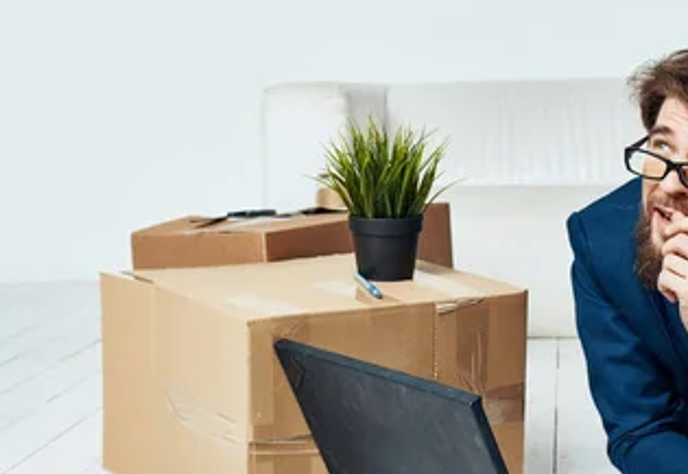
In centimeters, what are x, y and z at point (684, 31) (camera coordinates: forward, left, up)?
(463, -106, 64)

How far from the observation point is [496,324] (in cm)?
225

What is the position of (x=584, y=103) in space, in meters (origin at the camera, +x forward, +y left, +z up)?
(4.04, -0.65, 0.36)

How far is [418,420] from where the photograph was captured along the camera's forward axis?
1.84 metres

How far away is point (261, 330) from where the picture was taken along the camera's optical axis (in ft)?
6.75

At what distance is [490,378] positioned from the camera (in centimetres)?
226

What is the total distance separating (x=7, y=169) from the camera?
197 inches

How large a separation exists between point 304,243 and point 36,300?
2.10m

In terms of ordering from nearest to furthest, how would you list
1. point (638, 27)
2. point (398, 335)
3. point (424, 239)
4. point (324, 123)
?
1. point (398, 335)
2. point (424, 239)
3. point (324, 123)
4. point (638, 27)

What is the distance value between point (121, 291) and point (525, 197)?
1510 mm

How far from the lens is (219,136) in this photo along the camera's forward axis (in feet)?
16.0

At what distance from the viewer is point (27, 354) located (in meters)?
3.69

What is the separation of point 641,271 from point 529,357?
1.39 meters

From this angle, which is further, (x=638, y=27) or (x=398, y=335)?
(x=638, y=27)

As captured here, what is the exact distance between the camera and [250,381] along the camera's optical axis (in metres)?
2.06

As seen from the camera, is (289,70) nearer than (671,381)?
No

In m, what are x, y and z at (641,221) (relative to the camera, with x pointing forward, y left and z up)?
(2.15, -0.43, 0.02)

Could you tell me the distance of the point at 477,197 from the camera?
3.71 metres

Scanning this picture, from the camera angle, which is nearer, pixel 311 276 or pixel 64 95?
pixel 311 276

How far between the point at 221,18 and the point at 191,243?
2.18 metres

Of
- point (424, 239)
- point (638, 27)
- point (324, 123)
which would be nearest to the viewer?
point (424, 239)

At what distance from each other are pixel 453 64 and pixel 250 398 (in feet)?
9.24

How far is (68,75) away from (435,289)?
292 cm
